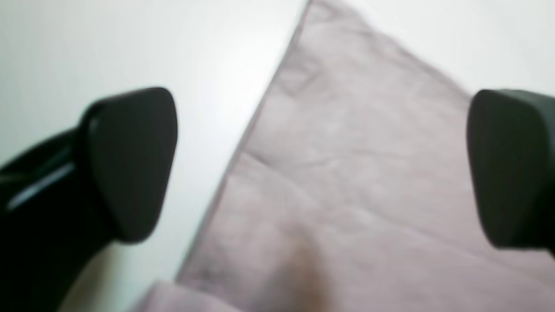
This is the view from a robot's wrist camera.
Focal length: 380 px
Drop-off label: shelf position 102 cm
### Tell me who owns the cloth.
The photo can't show who owns the cloth.

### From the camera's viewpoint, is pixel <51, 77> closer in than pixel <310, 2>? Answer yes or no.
Yes.

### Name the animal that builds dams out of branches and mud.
The beaver.

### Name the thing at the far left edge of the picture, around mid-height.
It is a black gripper finger.

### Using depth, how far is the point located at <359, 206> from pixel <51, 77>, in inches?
Roughly 6.8 in.

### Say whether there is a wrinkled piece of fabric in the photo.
Yes, there is.

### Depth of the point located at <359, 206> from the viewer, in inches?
Roughly 8.3 in.

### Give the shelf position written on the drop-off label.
The shelf position on the label is 102 cm.

